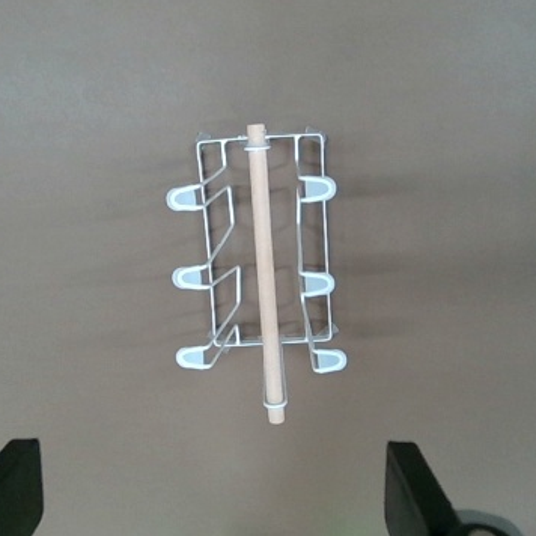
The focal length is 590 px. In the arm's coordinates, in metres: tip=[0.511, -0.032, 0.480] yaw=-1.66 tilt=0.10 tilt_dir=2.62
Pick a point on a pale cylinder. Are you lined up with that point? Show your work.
Pale cylinder: pixel (256, 145)
Spot straight below the gripper: (253, 264)
Gap right in the image ≈ 0.005 m
Gap up in the image ≈ 0.094 m
Image right, in the arm's axes = (cos(yaw), sin(yaw)) = (cos(-1.66), sin(-1.66)) = (-0.089, -0.996)
Image up, in the arm's axes = (-sin(yaw), cos(yaw)) = (0.996, -0.089)
Move = gap right × image right + gap up × image up = 0.005 × (-0.089, -0.996) + 0.094 × (0.996, -0.089) = (0.093, -0.013) m
Target = tip + move = (0.511, -0.032) + (0.093, -0.013) = (0.604, -0.045) m
Length of the move = √(0.093² + (-0.013)²) = 0.094 m
Lined up (within 0.02 m)? 0.094 ≥ 0.02, so no
